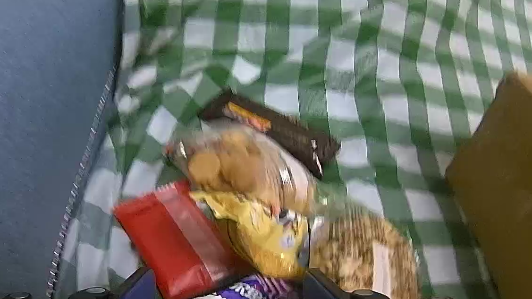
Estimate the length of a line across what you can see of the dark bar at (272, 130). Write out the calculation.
Real size ≈ 11.9 cm
Edge pixels: (211, 100), (333, 161)
Size in pixels = √((333 - 211)² + (161 - 100)²) = 136 px
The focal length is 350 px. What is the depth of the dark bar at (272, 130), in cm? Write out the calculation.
Distance = focal length · real size / size in pixels = 350 · 11.9 / 136 = 30.6 cm
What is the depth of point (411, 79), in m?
0.346
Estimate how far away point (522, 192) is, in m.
0.203
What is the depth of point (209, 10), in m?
0.358
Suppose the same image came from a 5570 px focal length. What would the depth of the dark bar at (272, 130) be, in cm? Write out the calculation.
Distance = focal length · real size / size in pixels = 5570 · 11.9 / 136 = 487.4 cm
